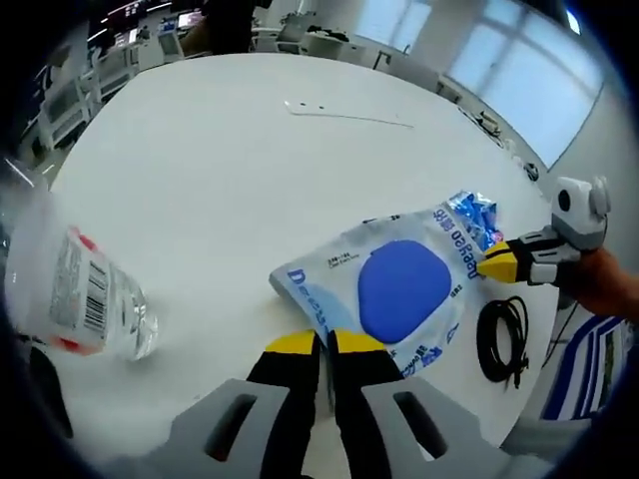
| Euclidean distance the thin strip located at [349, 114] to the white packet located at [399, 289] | 32 cm. |
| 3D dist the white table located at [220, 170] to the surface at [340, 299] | 17 cm. |
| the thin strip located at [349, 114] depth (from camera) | 33 cm. |
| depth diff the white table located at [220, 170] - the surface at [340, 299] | 6 cm. |
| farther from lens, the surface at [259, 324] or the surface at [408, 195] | The surface at [408, 195]. |
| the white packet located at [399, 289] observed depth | 14 cm. |
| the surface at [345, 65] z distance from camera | 65 cm. |
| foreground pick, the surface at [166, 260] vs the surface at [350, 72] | The surface at [166, 260]. |
